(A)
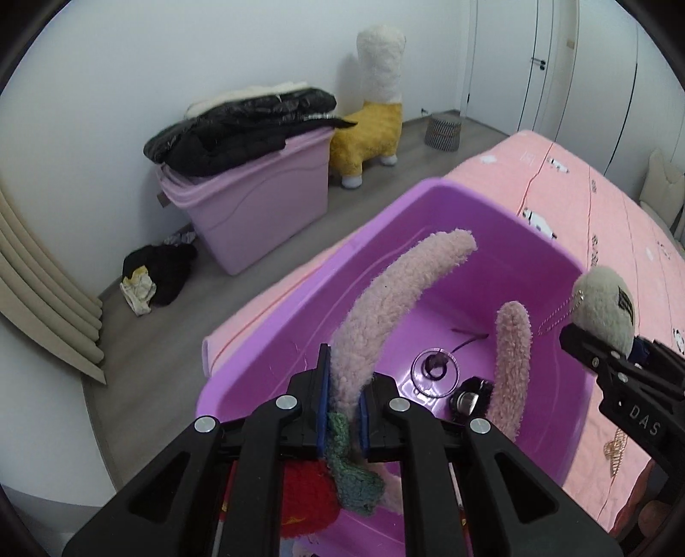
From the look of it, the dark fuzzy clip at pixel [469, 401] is 26.2cm from the camera.
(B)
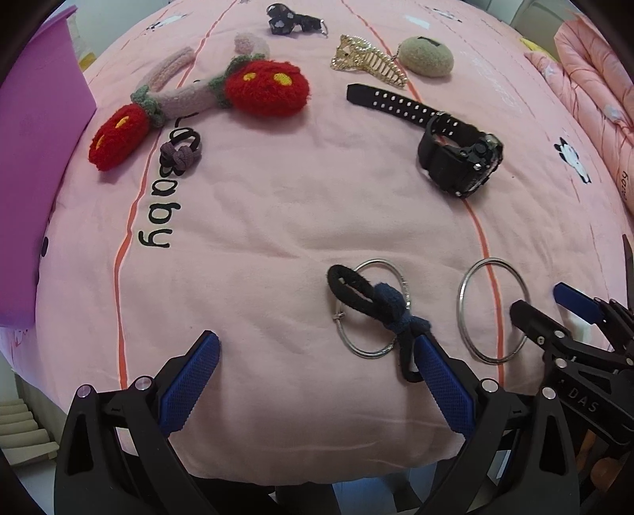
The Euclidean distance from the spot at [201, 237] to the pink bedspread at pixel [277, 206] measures 4.9cm.
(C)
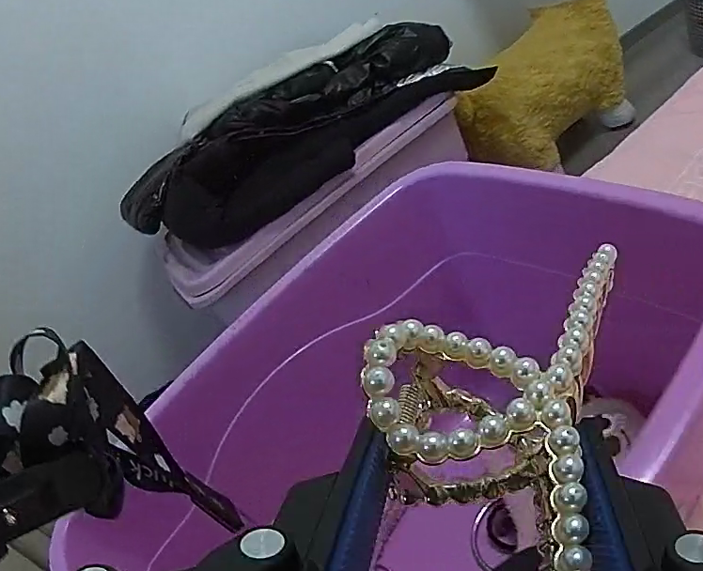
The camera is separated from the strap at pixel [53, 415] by 16.5cm.
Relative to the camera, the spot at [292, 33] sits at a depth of 144.7cm.
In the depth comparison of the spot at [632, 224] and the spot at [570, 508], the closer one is the spot at [570, 508].
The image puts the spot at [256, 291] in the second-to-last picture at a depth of 12.5cm.
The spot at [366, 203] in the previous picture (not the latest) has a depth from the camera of 14.4cm.
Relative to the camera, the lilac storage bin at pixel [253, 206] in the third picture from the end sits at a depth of 89.5cm.
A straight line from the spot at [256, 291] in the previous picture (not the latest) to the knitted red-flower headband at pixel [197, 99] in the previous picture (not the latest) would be 16.5cm long.
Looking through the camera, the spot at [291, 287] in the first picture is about 43.2cm away.
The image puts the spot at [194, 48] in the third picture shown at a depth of 135.2cm.
